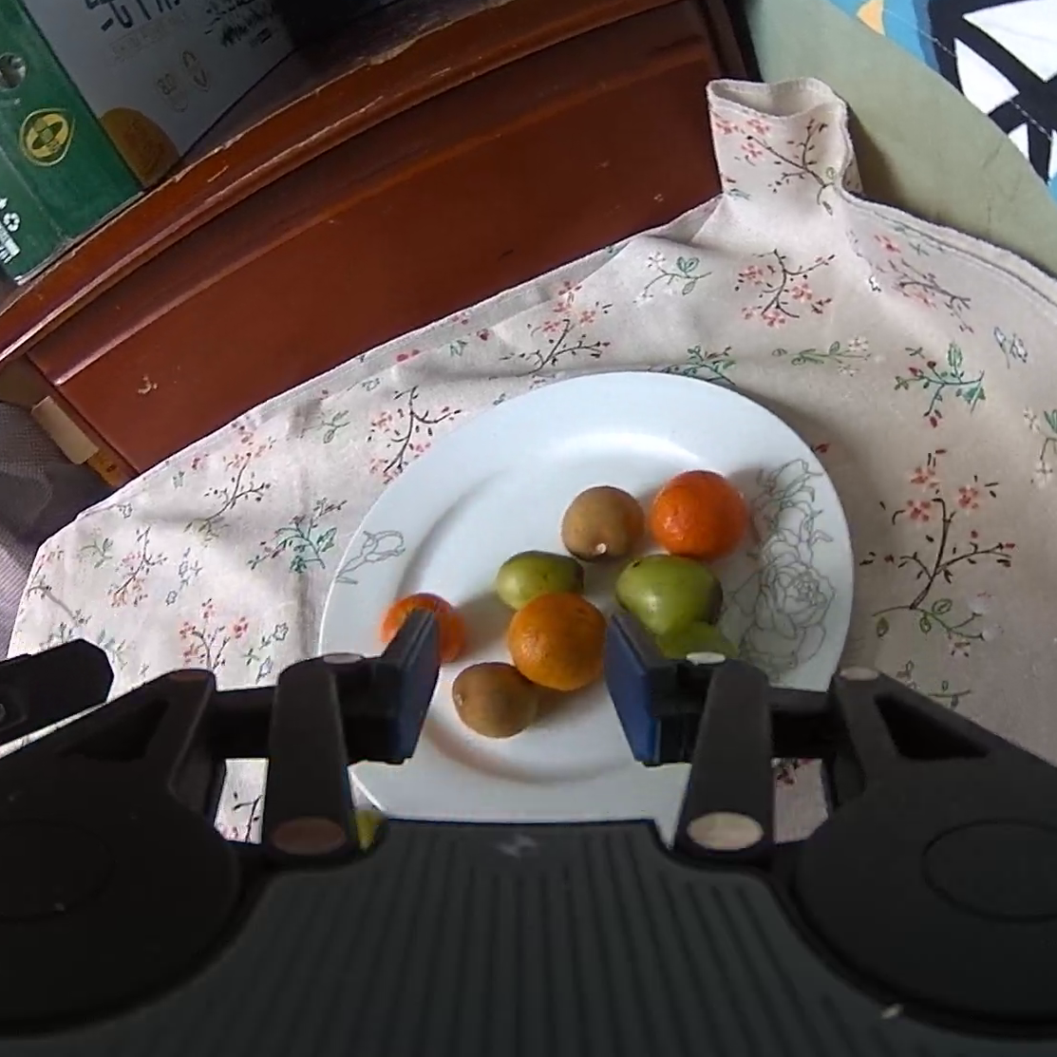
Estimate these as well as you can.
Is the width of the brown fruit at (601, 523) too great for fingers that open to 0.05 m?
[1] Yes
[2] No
[2] No
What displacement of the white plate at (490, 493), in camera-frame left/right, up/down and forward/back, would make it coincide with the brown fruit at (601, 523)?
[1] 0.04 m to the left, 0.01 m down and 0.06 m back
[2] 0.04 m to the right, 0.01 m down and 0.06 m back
[2] 0.04 m to the right, 0.01 m down and 0.06 m back
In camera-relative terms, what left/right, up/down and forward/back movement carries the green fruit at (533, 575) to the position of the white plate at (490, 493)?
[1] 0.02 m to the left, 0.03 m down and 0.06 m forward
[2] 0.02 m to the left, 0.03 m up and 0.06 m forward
[2] 0.02 m to the left, 0.03 m up and 0.06 m forward
